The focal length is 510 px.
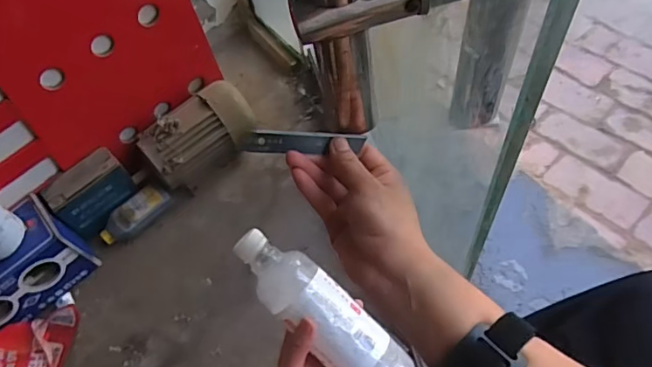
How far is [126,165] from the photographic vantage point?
124.4 cm

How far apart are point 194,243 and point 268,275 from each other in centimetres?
81.3

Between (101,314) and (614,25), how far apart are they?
173.7 centimetres

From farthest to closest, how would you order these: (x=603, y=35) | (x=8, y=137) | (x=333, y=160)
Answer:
(x=603, y=35)
(x=8, y=137)
(x=333, y=160)

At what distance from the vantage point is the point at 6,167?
109.3cm

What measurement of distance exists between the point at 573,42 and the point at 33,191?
1543mm

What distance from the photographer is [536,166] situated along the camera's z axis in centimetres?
140.5

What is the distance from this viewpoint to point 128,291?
121.7cm

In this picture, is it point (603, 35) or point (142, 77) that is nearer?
point (142, 77)

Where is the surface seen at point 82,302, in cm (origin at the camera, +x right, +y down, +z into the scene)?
(-58.6, 28.7, 120.1)

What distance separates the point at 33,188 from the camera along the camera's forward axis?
1.160 m

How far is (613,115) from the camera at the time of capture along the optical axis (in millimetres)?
1516

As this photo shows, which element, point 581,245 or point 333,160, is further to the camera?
point 581,245

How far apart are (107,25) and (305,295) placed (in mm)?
826

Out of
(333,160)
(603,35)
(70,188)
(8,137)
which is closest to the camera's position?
(333,160)

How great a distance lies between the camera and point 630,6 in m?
1.713

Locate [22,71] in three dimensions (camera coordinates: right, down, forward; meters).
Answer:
(-0.599, -0.221, 0.983)

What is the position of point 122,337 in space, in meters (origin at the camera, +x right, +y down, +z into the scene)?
(-0.466, 0.354, 1.146)

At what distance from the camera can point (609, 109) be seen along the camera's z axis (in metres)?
1.535

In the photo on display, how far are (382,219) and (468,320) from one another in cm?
8.6

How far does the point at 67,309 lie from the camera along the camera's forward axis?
3.845 ft

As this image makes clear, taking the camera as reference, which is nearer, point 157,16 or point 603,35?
point 157,16

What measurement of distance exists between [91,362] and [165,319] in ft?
0.596
